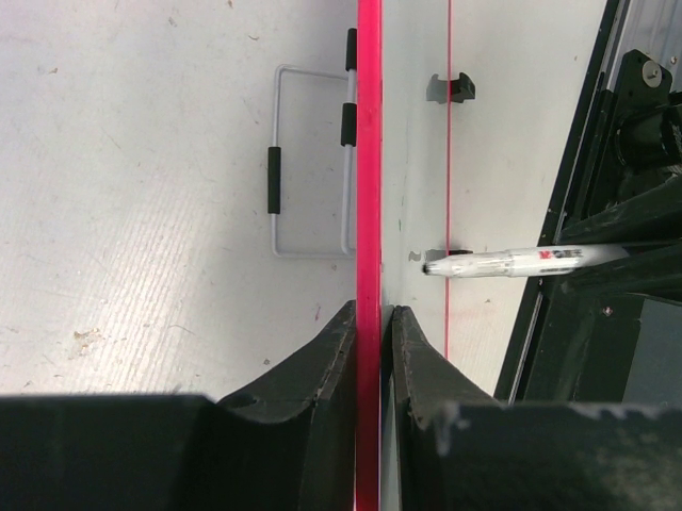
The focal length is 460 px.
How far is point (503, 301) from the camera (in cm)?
45.5
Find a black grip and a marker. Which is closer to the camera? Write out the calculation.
Black grip: at (272, 149), depth ≈ 36.6 cm
Marker: at (557, 260), depth ≈ 15.7 cm
Compare the depths: 15.7 < 36.6
Closer: marker
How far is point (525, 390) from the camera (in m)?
0.469
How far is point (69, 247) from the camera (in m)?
0.319
